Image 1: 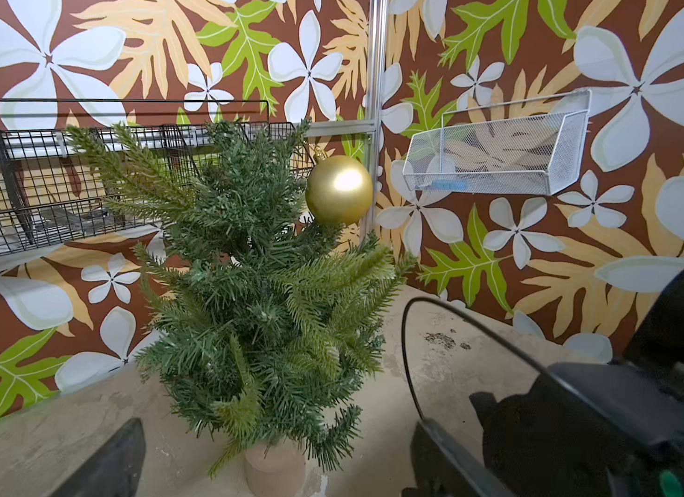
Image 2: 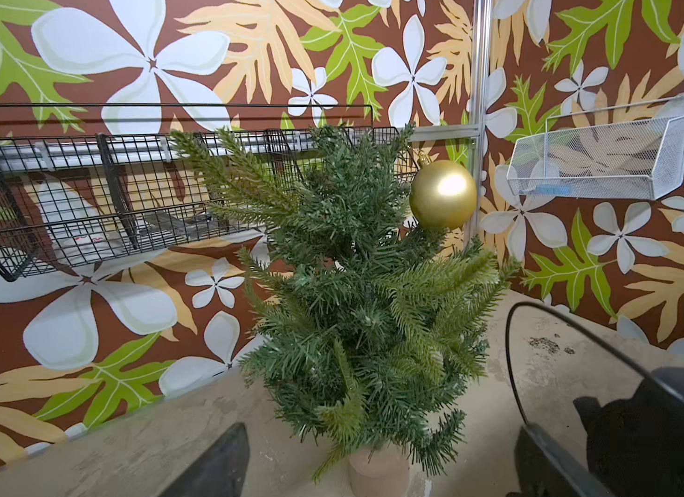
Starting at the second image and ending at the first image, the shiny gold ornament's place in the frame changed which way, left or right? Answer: left
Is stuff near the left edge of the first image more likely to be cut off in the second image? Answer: no
